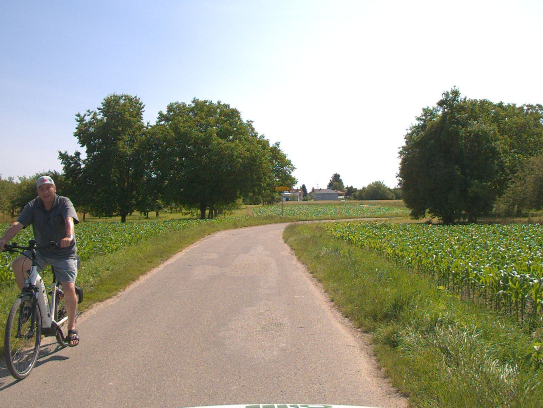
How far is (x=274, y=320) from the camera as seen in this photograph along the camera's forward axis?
727cm

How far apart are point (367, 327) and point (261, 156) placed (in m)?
48.6

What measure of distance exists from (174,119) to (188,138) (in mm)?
6769

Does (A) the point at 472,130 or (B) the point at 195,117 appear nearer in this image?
(A) the point at 472,130

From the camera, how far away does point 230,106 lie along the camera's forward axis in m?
60.9

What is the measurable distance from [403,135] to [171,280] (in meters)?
38.3

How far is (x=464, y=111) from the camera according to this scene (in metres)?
43.6

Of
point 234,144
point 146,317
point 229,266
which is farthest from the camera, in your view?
point 234,144

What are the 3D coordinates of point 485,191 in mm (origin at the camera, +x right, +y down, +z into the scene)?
(15657, -893, 40451)

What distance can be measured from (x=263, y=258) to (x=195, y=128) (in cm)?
4259

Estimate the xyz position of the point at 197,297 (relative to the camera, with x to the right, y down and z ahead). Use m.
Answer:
(-1.21, 1.47, 9.00)

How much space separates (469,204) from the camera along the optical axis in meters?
41.7

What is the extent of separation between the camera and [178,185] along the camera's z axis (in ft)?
180

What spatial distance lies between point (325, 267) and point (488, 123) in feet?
114

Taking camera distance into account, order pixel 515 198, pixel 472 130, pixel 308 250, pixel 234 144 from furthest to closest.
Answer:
pixel 234 144, pixel 472 130, pixel 515 198, pixel 308 250

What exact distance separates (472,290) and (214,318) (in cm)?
592

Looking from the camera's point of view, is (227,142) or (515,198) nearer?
(515,198)

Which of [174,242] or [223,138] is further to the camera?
[223,138]

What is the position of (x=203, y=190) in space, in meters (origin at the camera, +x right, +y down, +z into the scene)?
(-6.77, -1.29, 54.01)

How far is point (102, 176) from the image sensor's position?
54.9 m

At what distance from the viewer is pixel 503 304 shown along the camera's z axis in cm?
858

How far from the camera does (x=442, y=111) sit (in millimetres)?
42257

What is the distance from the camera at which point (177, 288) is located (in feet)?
33.0
